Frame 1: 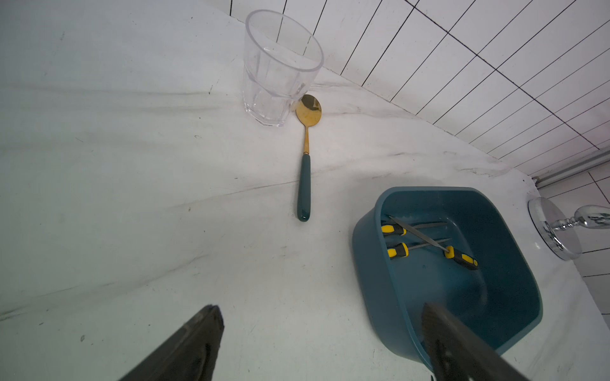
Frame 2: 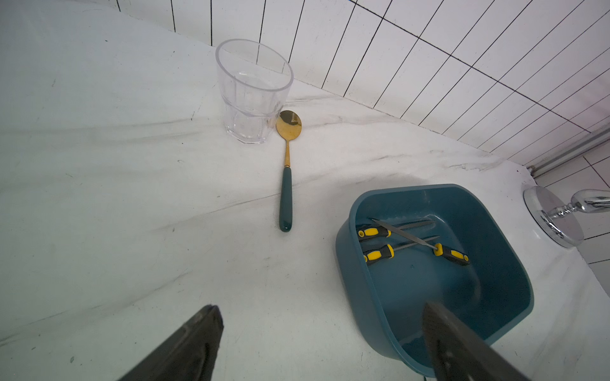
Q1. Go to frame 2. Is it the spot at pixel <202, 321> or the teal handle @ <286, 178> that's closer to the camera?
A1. spot at pixel <202, 321>

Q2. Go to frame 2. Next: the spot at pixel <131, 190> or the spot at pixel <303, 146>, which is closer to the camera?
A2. spot at pixel <131, 190>

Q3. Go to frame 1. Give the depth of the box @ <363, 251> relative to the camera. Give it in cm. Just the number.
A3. 22.4

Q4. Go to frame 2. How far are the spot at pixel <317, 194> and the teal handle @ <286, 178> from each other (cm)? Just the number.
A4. 4.7

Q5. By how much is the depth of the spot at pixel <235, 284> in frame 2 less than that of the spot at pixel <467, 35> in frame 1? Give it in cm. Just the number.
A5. 15.9

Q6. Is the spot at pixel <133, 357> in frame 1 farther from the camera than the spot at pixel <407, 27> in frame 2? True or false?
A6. False

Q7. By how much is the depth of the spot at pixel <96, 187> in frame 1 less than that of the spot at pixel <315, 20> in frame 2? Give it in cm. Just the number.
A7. 18.2

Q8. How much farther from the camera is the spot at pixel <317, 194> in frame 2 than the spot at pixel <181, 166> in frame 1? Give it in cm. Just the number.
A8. 8.5

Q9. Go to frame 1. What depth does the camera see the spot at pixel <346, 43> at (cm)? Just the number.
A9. 38.2

